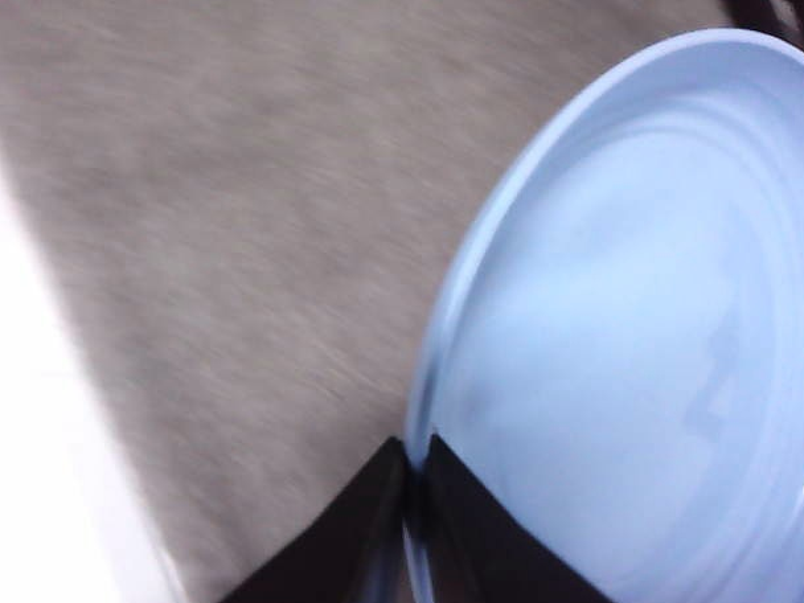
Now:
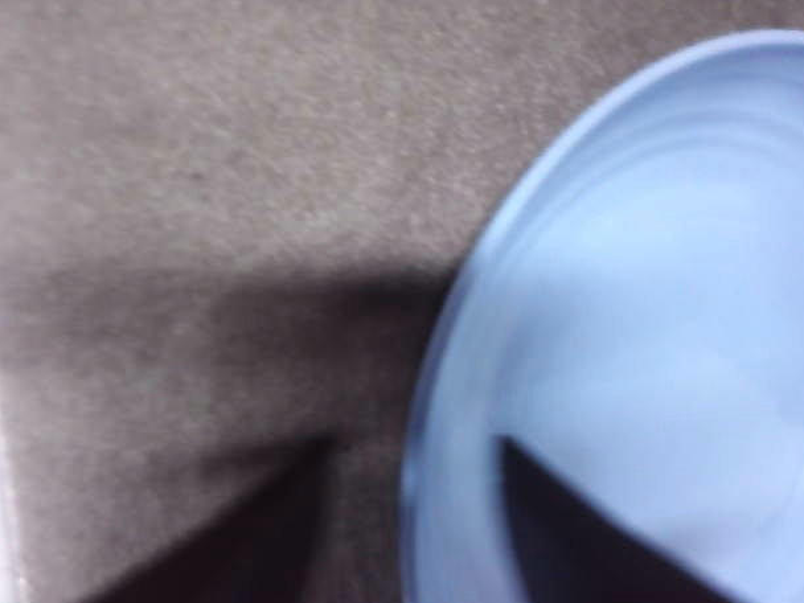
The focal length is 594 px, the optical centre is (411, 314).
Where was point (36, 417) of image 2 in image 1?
[50, 230]
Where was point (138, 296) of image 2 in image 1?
[91, 151]
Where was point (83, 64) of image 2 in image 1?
[30, 33]
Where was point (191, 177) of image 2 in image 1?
[104, 78]
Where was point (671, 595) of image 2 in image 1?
on the gripper
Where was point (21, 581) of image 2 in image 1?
[64, 332]
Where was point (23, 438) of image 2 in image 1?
[45, 244]
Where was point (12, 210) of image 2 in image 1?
[10, 117]
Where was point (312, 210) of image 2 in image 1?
[184, 82]
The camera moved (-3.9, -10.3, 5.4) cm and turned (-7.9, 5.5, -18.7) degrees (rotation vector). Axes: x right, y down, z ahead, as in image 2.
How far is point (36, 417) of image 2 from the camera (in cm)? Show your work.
In image 1: (50, 230)
Lens distortion: small
Corrected for the turn = (50, 230) rotated by (7.9, -5.5, 18.7) degrees = (15, 1)
Shift in y = 1 - 417 = -416 px
Pixels from centre = 1 - 314 = -313 px
Depth = (focal length × move down - pixels from centre × move ahead) / shift = (594 × (-10.3) - (-313) × 5.4) / (-416) = (-6118.2 - (-1690.2)) / (-416) = -4428 / (-416) = 10.6 cm
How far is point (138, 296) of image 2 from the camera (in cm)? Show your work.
In image 1: (91, 151)
Lens distortion: small
Corrected for the turn = (91, 151) rotated by (7.9, -5.5, 18.7) degrees = (84, -70)
Shift in y = -70 - 296 = -366 px
Pixels from centre = -70 - 314 = -384 px
Depth = (focal length × move down - pixels from centre × move ahead) / shift = (594 × (-10.3) - (-384) × 5.4) / (-366) = (-6118.2 - (-2073.6)) / (-366) = -4044.6 / (-366) = 11.1 cm
